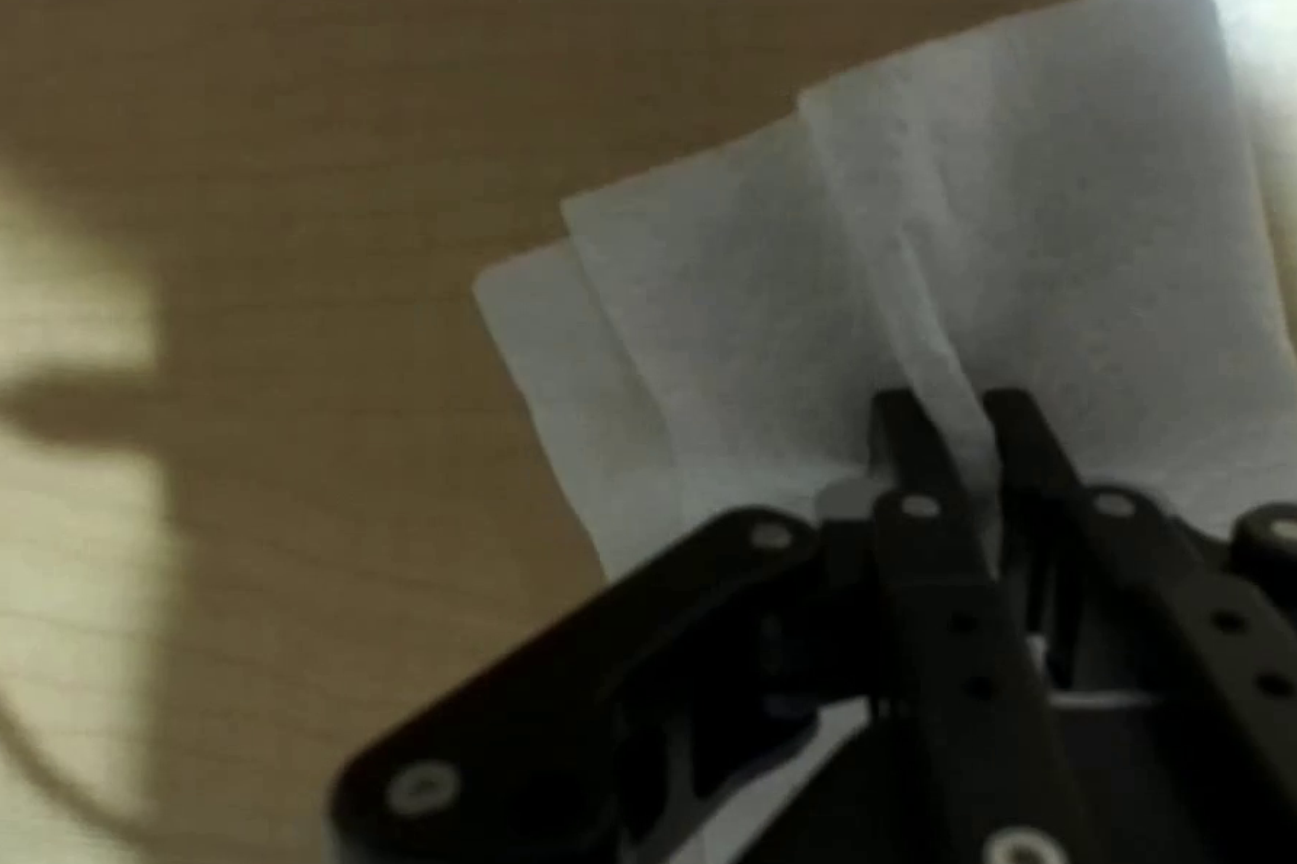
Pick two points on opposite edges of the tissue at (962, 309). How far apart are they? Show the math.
Real span ≈ 12.0 cm
Edge pixels: (530, 411), (1267, 239)
Span in pixels = sqrt((1267 - 530)^2 + (411 - 239)^2) = 757 px
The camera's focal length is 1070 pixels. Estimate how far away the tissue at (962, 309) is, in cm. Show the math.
Distance from the camera = focal length * real span / span in pixels = 1070 * 12.0 / 757 = 17.0 cm
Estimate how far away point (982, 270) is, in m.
0.164
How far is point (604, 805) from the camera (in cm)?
8.7
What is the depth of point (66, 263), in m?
0.177
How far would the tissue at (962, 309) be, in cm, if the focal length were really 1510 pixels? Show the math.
Distance from the camera = focal length * real span / span in pixels = 1510 * 12.0 / 757 = 23.9 cm
